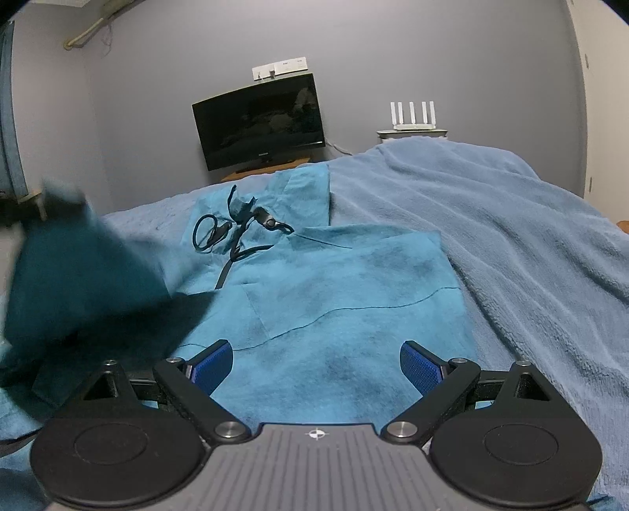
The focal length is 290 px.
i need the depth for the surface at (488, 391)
Around 8 centimeters

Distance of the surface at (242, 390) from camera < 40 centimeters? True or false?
True

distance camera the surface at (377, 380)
Around 20 centimeters

